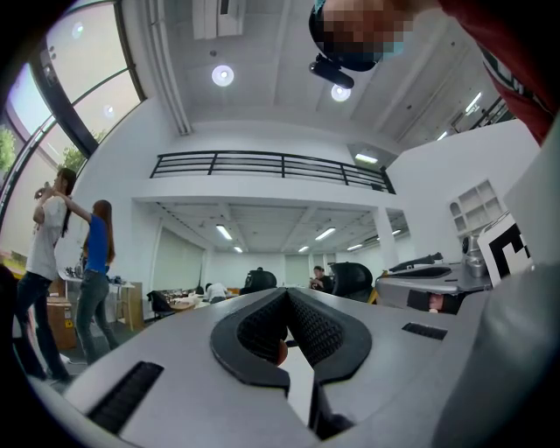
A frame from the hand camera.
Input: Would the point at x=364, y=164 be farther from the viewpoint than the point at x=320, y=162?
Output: Yes
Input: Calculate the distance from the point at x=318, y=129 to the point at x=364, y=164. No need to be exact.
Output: 11ft
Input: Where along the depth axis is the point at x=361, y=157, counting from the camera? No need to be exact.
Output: 16ft
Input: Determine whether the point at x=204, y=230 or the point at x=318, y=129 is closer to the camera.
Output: The point at x=318, y=129
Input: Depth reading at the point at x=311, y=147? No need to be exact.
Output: 10ft
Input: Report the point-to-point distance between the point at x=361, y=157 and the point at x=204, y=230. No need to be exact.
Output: 23ft
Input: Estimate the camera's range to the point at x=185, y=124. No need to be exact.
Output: 8ft
